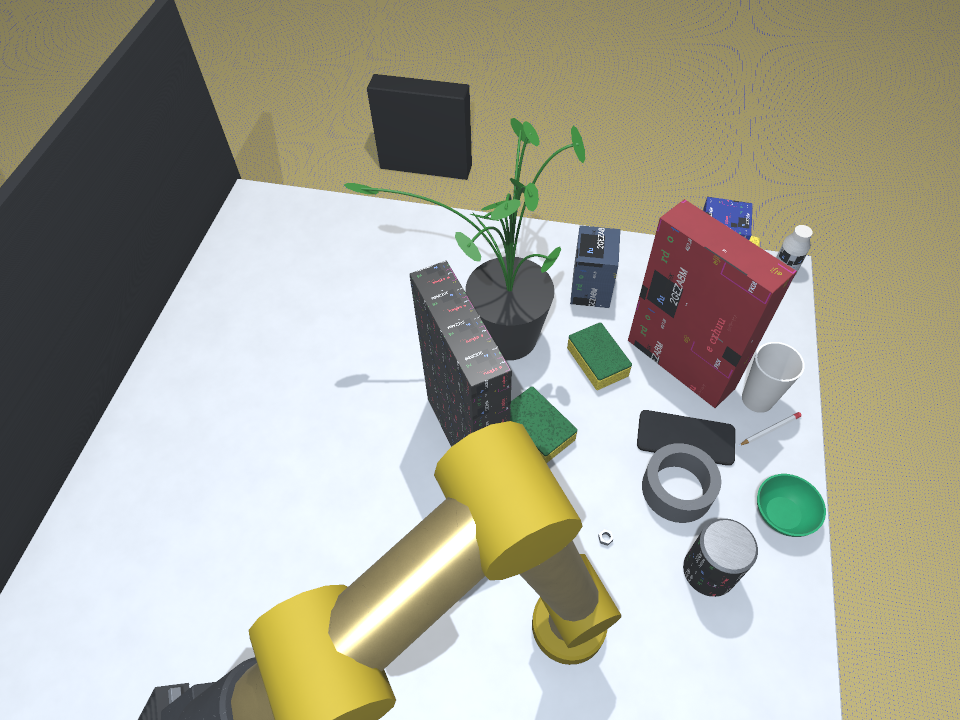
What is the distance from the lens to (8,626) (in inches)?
39.39

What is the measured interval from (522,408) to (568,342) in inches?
6.34

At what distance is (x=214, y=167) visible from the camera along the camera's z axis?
1.407m

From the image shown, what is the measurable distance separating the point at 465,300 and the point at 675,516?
0.454m

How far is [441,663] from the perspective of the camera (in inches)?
37.96

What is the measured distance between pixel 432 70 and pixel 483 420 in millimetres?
2496

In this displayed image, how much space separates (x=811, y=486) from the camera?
3.472 ft

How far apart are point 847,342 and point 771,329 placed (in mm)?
1139

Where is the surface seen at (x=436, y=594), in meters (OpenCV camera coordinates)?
(-0.029, 0.155, 0.478)

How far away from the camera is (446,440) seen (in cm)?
115.2

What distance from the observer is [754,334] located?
101.8 centimetres

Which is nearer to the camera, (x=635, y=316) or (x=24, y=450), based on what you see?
(x=24, y=450)

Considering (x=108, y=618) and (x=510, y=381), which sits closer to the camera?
(x=510, y=381)

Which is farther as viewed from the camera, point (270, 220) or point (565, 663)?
point (270, 220)

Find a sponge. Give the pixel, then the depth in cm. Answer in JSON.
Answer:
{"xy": [542, 423], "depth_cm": 112.7}

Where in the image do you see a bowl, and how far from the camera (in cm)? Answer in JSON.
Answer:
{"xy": [791, 505], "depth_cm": 107.7}

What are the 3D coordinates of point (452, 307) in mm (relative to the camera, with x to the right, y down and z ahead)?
(-34, -65, 899)

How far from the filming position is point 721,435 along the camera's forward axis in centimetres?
114.0

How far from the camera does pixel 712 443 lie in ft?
3.714
